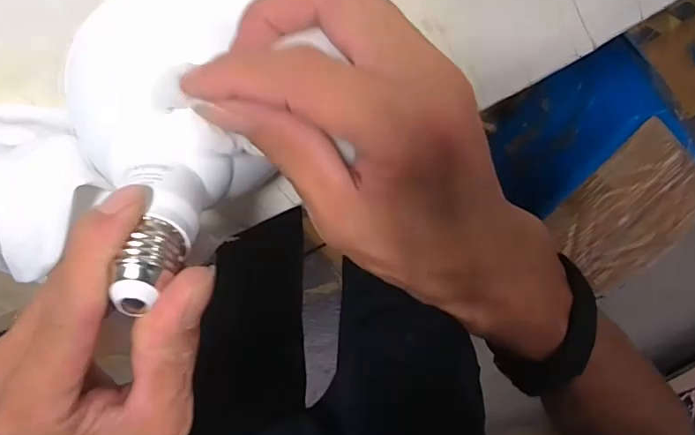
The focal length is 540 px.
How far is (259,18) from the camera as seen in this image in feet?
0.569

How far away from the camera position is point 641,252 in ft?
2.343

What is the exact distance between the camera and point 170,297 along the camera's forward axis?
0.155 metres

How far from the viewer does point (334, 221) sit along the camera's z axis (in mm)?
188

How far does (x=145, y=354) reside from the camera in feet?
0.530

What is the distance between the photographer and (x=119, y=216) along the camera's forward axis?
15.6 centimetres

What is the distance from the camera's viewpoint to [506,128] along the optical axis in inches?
26.56

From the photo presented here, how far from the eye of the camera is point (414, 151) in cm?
16.0

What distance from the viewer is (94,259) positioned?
0.496 feet
